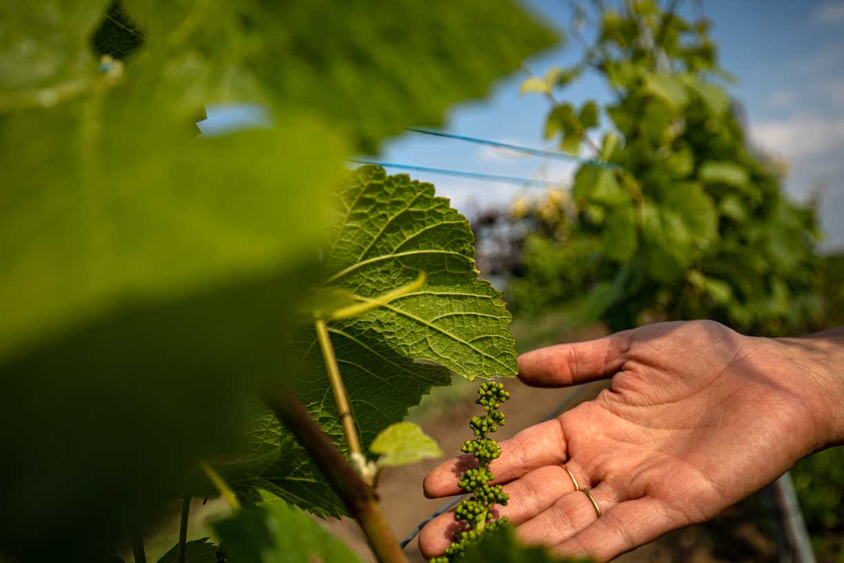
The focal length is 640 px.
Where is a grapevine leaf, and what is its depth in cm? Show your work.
Location: (387, 331)
Edge pixels: (294, 501), (448, 207)
Size in pixels = √((448 − 294)² + (501 − 207)²) = 332 px
Actual size ≈ 16.3 cm
Distance from the camera = focal length × actual size ÷ size in pixels = 640 × 16.3 ÷ 332 = 31.4 cm
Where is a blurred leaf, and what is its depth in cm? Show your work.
Location: (403, 445)
Edge pixels: (369, 446), (438, 446)
Size in pixels = 438 − 369 = 69 px
Actual size ≈ 2.5 cm
Distance from the camera = focal length × actual size ÷ size in pixels = 640 × 2.5 ÷ 69 = 23.2 cm
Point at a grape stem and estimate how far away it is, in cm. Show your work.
Location: (341, 400)
Edge pixels: (317, 317), (366, 483)
Size in pixels = √((366 − 317)² + (483 − 317)²) = 173 px
Actual size ≈ 7.0 cm
Distance from the camera = focal length × actual size ÷ size in pixels = 640 × 7.0 ÷ 173 = 25.9 cm
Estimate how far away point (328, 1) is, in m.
0.16
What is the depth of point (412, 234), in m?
0.30
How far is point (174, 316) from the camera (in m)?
0.13
